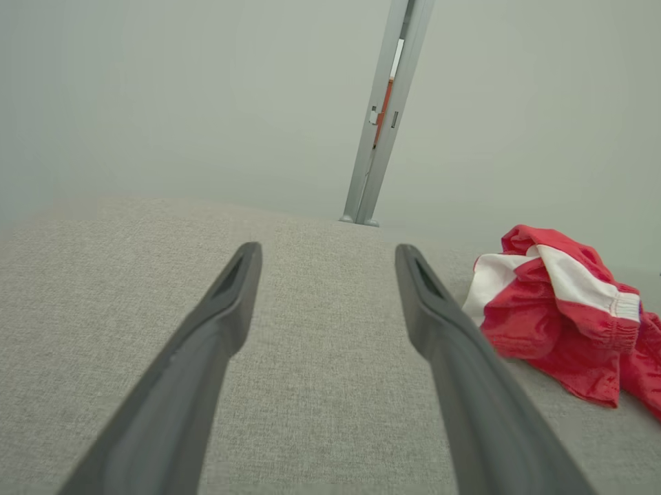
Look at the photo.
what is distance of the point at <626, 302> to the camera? 23.4 centimeters
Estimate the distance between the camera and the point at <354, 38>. 64.0 centimeters
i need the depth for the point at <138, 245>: 33.7 centimeters
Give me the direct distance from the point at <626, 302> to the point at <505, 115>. 63.1 centimeters
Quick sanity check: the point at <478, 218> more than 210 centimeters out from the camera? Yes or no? no
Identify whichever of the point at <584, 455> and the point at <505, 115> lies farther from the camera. the point at <505, 115>
